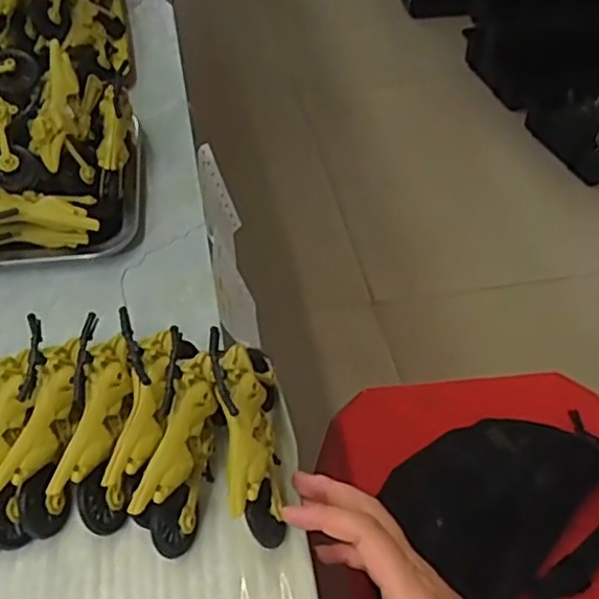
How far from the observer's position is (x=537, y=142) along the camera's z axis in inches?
77.99

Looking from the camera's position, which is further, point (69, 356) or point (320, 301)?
point (320, 301)

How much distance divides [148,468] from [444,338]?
125.0 centimetres

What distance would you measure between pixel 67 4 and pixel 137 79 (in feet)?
0.287

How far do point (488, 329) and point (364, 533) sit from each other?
1.262 meters

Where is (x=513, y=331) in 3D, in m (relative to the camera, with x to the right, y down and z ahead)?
(0.454, 0.070, 1.549)

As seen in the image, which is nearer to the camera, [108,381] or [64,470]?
[64,470]

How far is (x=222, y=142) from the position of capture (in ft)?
6.054

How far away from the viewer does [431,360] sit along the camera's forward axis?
5.043ft

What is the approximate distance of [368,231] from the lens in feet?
5.378

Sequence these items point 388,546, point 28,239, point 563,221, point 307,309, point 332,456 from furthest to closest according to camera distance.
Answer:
1. point 563,221
2. point 307,309
3. point 332,456
4. point 28,239
5. point 388,546

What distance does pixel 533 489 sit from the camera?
26.99 inches

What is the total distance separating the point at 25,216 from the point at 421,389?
493 mm

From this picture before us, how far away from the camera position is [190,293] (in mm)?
508

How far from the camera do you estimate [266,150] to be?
73.18 inches

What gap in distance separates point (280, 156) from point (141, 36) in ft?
3.640

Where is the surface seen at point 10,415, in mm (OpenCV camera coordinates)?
(-160, 64, 387)

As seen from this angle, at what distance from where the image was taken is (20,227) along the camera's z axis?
491 mm

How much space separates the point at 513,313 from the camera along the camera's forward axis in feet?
5.109

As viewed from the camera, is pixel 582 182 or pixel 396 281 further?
pixel 582 182

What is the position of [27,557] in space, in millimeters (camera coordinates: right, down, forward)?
(-147, 139, 376)

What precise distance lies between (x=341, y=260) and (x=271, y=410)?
1168 mm

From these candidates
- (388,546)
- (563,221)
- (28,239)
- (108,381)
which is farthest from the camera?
(563,221)
